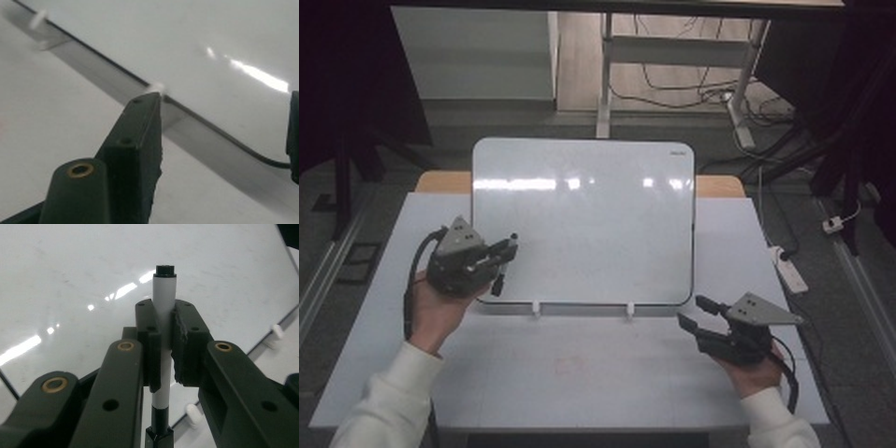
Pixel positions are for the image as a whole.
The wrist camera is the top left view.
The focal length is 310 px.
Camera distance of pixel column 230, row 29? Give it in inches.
7.5
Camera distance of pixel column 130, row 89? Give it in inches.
10.5
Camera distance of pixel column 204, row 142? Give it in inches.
8.5
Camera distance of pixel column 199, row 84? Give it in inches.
7.7
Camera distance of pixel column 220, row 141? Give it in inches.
8.4
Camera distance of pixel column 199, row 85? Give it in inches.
7.7
